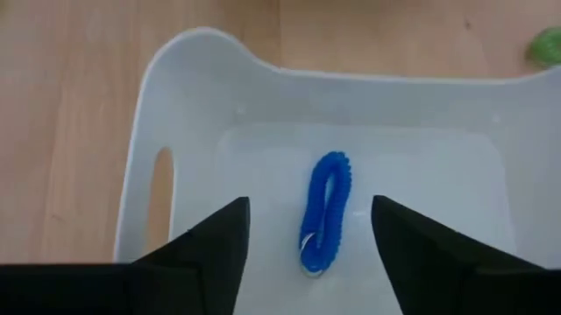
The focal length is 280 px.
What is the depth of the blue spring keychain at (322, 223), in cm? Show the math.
Real size ≈ 7.2 cm
Endpoints: (313, 273), (336, 151)
Size in the image = √((336 - 313)² + (273 - 151)²) = 124 px
Depth = focal length × real size / size in the image = 280 × 7.2 / 124 = 16.3 cm
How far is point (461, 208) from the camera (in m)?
0.175
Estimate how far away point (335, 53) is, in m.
0.198
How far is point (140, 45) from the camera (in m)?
0.191
